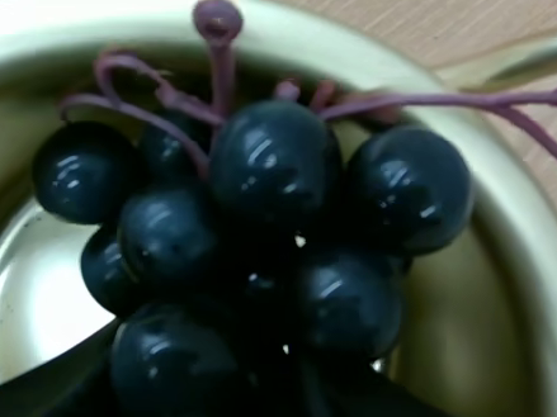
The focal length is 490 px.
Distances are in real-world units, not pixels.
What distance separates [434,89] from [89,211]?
0.066 meters

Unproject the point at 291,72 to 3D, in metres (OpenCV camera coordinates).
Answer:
(0.002, -0.021, 0.076)

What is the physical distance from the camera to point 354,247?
82 millimetres

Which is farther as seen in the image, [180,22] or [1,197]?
[1,197]

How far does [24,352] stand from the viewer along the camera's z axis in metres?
0.148

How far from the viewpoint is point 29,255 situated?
144mm

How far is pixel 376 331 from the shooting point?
81 mm

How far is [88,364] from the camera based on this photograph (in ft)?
0.272

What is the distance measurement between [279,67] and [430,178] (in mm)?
28

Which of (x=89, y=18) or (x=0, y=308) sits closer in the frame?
(x=89, y=18)

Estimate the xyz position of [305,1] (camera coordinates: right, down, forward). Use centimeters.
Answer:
(0.8, -6.3, 14.5)

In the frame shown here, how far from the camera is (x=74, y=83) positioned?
7.8cm

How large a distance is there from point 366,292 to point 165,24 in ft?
0.170

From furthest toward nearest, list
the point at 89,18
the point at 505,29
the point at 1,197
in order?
1. the point at 505,29
2. the point at 1,197
3. the point at 89,18

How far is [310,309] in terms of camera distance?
0.081 meters

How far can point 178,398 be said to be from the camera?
0.074m

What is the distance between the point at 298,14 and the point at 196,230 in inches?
1.48

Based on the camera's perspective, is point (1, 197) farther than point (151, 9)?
Yes

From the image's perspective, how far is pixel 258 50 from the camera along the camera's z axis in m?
0.074

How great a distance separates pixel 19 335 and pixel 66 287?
20mm

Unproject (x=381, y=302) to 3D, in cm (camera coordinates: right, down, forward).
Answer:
(1.7, 1.5, 8.1)

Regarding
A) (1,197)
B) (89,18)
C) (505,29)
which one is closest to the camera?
(89,18)

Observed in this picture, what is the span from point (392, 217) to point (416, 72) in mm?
24
